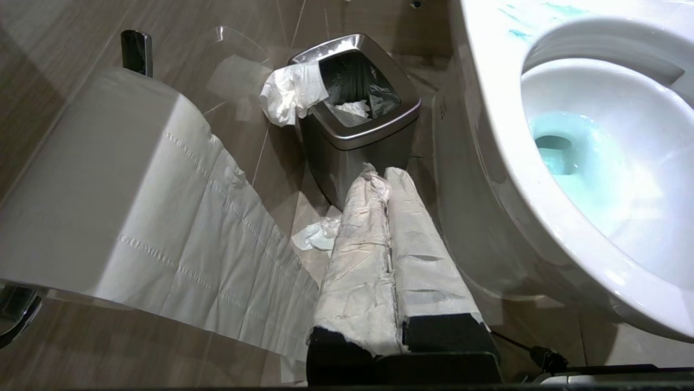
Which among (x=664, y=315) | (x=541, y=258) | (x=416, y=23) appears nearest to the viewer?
(x=664, y=315)

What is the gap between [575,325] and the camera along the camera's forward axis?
0.685m

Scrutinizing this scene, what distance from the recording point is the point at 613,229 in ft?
1.609

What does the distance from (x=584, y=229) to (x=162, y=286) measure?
1.197ft

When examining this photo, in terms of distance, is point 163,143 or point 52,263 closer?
point 52,263

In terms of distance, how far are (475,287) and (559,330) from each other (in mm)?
173

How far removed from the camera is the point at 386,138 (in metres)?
0.593

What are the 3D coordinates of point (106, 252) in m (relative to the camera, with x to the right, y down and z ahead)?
(-0.096, 0.021, 0.140)

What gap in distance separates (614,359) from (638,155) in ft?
1.296

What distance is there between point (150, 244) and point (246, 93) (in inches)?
14.63

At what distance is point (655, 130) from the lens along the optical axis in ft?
1.706

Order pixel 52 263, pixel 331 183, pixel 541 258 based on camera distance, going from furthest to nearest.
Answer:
1. pixel 331 183
2. pixel 541 258
3. pixel 52 263

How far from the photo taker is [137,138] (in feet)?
0.517

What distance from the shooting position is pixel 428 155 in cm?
91.7

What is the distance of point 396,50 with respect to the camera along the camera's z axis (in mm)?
1108

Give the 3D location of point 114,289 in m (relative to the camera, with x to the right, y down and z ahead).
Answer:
(-0.093, 0.036, 0.140)

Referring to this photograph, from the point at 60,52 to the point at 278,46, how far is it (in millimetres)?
431

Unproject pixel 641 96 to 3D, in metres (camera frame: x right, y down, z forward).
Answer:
(0.446, -0.156, 0.529)

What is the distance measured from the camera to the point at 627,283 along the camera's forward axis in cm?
31.6

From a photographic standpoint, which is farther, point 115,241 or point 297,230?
point 297,230

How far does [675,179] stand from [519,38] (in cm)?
29.4

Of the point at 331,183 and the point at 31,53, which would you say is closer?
the point at 31,53

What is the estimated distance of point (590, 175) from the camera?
56.5 cm
